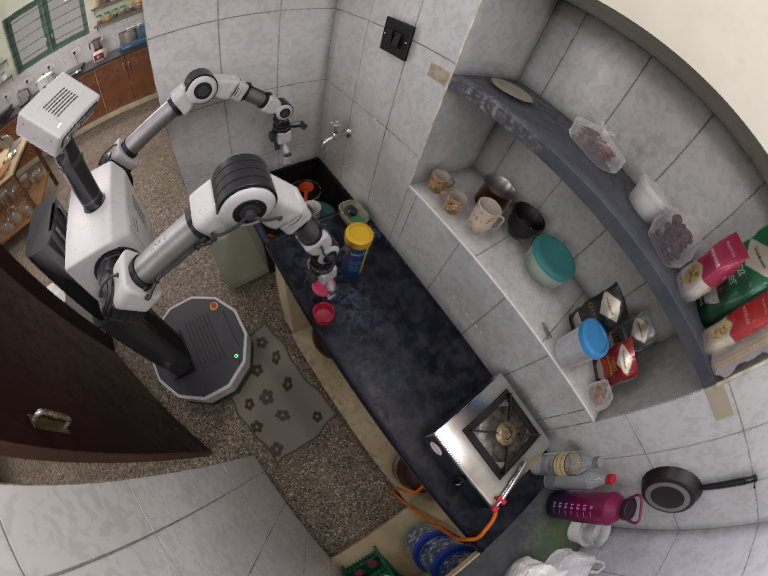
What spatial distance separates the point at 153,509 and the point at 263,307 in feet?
4.83

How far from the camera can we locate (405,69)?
65.7 centimetres

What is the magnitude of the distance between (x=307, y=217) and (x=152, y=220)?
2.13m

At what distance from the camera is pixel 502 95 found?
56.5 centimetres

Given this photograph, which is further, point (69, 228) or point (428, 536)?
point (428, 536)

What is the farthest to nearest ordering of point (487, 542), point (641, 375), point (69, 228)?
point (487, 542)
point (641, 375)
point (69, 228)

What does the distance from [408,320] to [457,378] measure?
0.829 ft

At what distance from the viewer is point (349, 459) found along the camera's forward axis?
4.673ft

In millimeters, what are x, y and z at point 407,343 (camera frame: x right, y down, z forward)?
(75, 178, 954)

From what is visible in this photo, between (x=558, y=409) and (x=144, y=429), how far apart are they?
1.46 meters

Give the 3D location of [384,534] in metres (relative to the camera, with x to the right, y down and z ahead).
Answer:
(0.003, 1.299, 1.214)

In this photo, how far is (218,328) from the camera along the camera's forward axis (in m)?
1.36

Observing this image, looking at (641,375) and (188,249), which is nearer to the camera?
(188,249)

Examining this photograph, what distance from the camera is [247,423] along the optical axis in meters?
1.39

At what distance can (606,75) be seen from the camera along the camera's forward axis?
47.9cm

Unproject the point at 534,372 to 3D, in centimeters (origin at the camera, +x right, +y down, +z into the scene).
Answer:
(44.0, 24.7, 78.1)

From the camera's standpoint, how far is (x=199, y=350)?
4.199ft

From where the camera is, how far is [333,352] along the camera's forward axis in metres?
0.89

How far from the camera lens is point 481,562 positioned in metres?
0.63

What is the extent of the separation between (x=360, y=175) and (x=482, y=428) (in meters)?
0.97

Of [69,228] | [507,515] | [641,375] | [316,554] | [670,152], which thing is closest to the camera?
[69,228]

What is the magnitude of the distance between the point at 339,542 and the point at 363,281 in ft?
4.54
